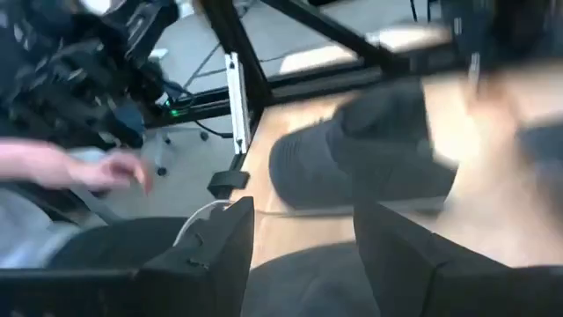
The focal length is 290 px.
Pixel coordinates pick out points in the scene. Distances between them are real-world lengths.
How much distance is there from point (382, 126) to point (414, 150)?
61 mm

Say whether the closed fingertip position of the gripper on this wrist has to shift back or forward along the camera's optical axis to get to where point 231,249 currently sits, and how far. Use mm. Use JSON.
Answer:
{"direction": "back", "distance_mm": 39}

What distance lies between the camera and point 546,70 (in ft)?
1.106

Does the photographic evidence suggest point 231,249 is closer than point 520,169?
Yes

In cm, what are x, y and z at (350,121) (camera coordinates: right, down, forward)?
(8.1, -4.3, 32.4)

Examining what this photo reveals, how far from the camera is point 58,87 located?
1.364 ft

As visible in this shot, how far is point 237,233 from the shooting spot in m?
0.075

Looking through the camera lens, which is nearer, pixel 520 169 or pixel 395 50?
pixel 520 169

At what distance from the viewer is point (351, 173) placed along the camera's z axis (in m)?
0.288

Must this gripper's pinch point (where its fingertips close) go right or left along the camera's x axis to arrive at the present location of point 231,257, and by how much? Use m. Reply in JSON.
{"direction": "left", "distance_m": 0.022}

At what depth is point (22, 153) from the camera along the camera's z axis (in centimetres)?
43.9

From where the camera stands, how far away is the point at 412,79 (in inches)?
16.29

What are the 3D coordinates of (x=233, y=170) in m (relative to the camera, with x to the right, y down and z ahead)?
(-0.067, 0.015, 0.412)

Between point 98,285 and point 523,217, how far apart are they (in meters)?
0.306

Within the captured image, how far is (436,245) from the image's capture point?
6.8cm

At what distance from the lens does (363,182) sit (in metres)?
0.283

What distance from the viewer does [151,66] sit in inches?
21.35

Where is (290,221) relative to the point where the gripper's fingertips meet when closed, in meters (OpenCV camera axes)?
(0.002, 0.051, 0.213)

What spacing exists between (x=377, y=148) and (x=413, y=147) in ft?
0.105

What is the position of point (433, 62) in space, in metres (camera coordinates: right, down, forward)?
(0.218, -0.137, 0.400)

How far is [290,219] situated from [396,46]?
34.7 cm

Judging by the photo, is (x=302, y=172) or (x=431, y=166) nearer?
(x=431, y=166)

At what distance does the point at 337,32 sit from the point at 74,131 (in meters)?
0.450

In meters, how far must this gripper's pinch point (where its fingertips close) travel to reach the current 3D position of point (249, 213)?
0.028

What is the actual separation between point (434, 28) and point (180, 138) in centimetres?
200.5

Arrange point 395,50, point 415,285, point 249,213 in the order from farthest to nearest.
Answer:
point 395,50
point 249,213
point 415,285

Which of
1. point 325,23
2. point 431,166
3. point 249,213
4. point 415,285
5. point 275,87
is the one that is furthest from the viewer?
point 275,87
